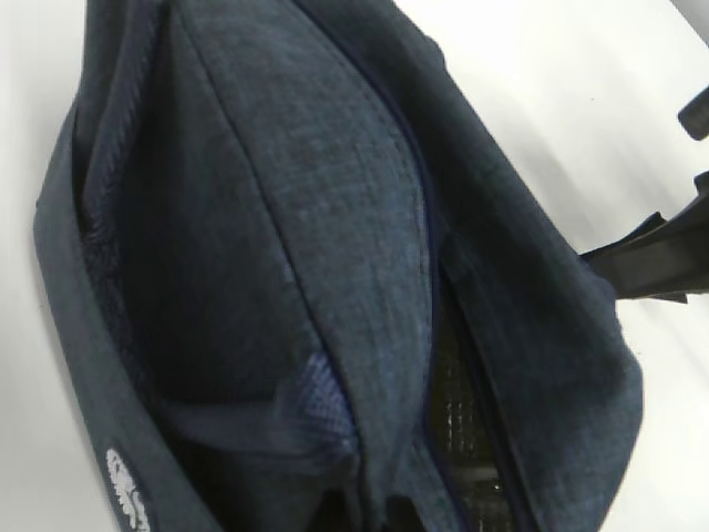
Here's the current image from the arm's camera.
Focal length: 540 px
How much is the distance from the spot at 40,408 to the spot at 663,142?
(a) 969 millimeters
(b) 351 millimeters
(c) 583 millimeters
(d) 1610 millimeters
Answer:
c
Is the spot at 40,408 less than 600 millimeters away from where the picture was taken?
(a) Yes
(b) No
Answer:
a
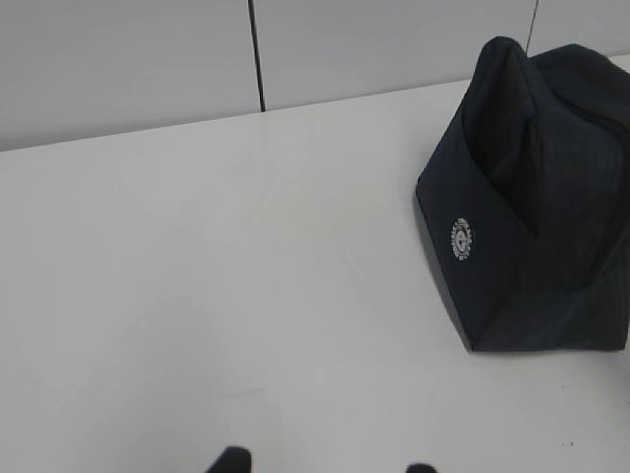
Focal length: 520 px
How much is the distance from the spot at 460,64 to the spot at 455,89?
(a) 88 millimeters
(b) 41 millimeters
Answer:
b
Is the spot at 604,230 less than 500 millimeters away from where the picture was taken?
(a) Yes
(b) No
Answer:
a
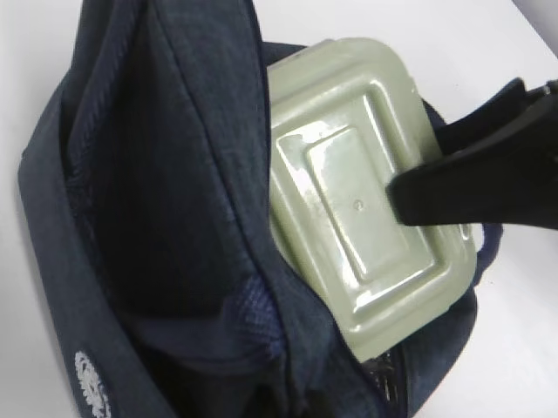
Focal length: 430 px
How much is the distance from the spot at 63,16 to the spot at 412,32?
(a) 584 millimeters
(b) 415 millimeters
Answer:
b
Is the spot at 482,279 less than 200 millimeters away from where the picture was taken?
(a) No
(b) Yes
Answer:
a
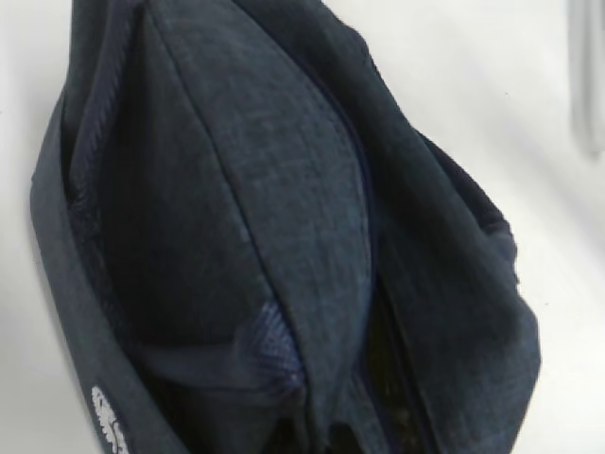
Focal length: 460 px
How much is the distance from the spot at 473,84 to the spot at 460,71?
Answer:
21 millimeters
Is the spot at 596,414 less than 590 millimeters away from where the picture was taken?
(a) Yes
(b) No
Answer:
a
